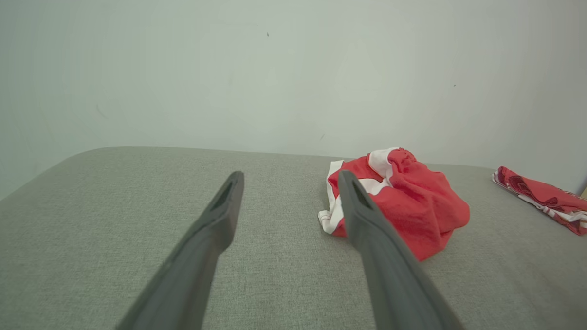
**Compute the depth of point <474, 60> in camera coordinates. (in metres)**
approximately 0.66 m

**Measure point <72, 307> to point <342, 33>, straight line. (in metres)**
approximately 0.67 m

**Find the depth of point <72, 307>. (in metres)**
approximately 0.18 m

**Is point <506, 154> more in the foreground than point <170, 21>?**
no

